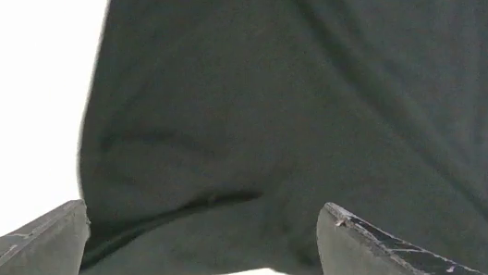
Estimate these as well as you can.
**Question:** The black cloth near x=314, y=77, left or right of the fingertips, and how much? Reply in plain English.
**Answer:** Best guess: 0.093m right.

